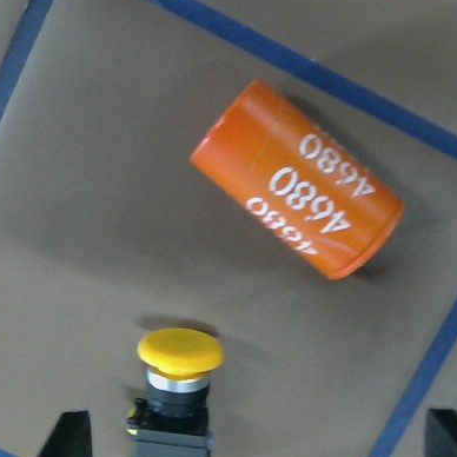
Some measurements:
Which object, the yellow-capped button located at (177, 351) or the orange cylinder, has the smaller real-world dimensions?
=> the yellow-capped button
To put the yellow-capped button where the orange cylinder is, should it go right or left in the photo?
=> right
For moving the yellow-capped button to the orange cylinder, state the direction in the image: up or down.
=> up
